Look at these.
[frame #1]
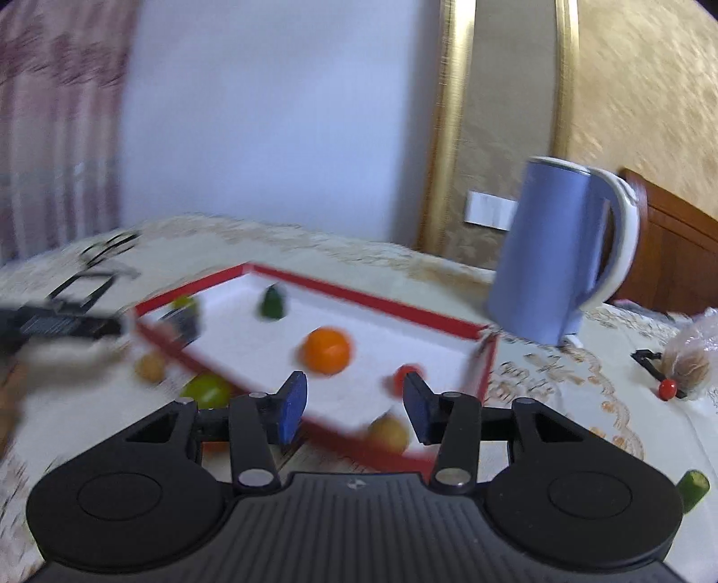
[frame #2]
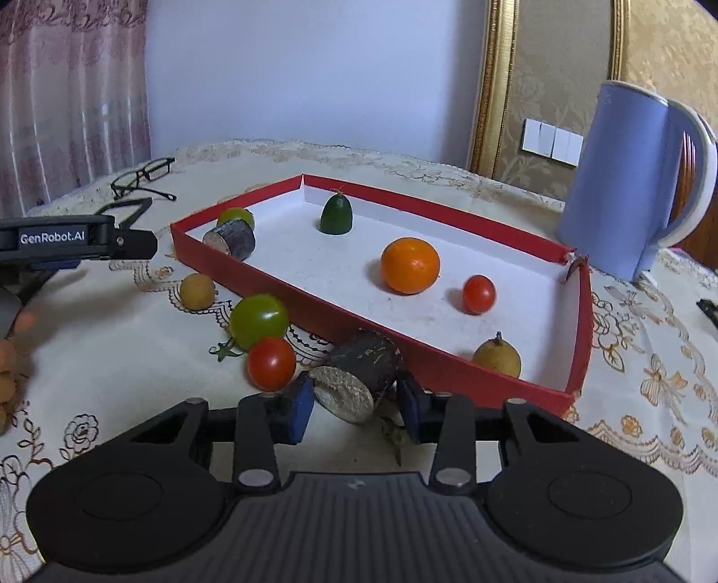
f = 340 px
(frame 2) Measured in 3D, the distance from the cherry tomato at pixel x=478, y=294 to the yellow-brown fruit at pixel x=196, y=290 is 190 mm.
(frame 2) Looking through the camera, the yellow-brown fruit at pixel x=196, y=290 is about 207 mm away.
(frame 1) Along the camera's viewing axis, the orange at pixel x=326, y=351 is 274 mm out.
